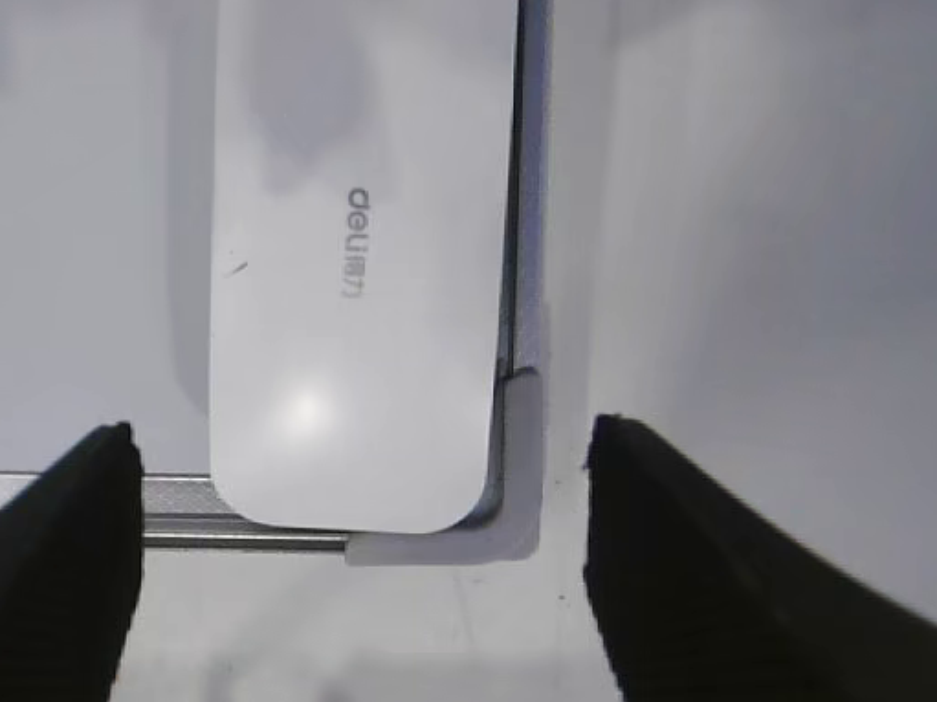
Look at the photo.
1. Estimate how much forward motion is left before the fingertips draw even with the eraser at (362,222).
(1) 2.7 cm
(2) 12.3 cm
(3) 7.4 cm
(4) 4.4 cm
(3) 7.4 cm
